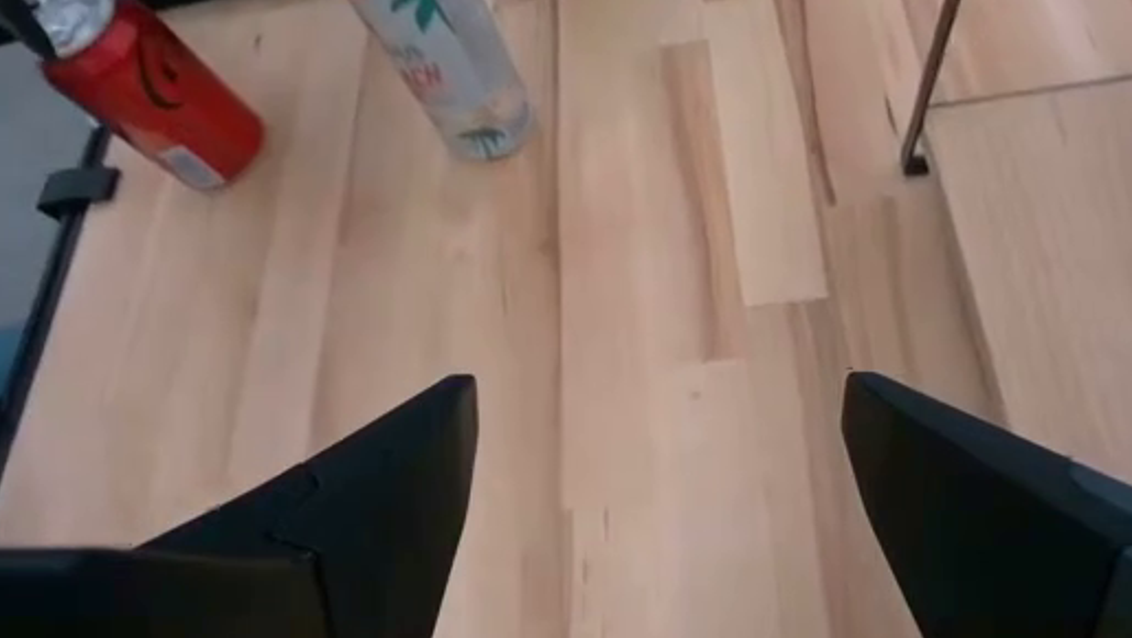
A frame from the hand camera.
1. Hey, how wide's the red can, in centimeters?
6.4 cm
